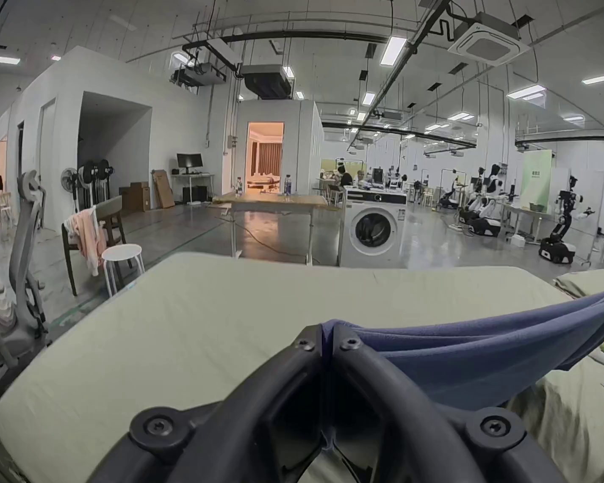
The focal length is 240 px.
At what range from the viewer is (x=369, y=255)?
7.563 ft

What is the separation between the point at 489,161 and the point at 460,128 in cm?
245.3

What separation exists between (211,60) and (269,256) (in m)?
6.098

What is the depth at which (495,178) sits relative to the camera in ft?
12.410

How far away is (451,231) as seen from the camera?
453.6 centimetres

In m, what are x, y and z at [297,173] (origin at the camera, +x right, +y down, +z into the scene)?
(-0.151, -2.008, 6.945)

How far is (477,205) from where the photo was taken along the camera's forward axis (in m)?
4.584

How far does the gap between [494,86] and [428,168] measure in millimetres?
3717

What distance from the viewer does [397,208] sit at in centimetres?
214.3

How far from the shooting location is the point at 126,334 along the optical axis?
0.525 metres

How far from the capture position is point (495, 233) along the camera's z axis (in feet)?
13.073

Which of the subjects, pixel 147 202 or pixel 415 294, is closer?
pixel 415 294

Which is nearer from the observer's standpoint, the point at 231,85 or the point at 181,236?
the point at 181,236

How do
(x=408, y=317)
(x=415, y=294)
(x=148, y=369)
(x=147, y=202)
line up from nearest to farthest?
(x=148, y=369)
(x=408, y=317)
(x=415, y=294)
(x=147, y=202)

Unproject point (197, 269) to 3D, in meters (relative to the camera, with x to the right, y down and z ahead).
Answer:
(-0.449, 0.124, 0.975)

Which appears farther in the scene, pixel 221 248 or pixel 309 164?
pixel 309 164

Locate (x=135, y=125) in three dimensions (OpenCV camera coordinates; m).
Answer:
(-3.949, -2.568, 4.291)

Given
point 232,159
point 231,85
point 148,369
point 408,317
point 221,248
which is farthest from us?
point 232,159

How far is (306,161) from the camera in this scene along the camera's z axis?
22.398ft

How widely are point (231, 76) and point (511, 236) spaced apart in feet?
27.305

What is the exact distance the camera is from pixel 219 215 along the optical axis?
487.0 cm

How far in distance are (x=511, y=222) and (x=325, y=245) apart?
5.797 metres

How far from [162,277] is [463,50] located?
4652 mm
